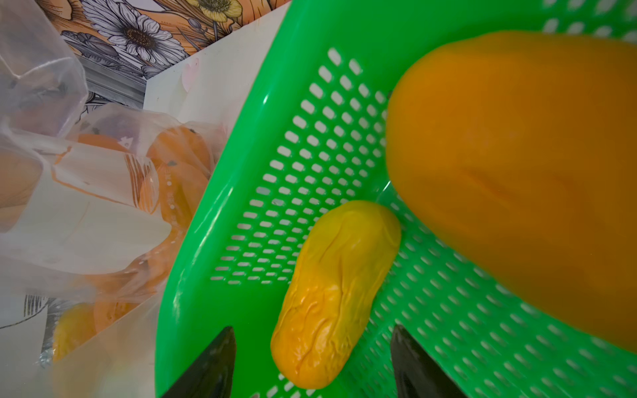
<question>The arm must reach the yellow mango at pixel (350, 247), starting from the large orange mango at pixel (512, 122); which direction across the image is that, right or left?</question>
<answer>left</answer>
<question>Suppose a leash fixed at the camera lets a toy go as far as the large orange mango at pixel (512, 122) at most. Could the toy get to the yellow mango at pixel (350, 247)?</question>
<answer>no</answer>
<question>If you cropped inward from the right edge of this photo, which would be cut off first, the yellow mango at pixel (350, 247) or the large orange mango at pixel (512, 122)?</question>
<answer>the large orange mango</answer>
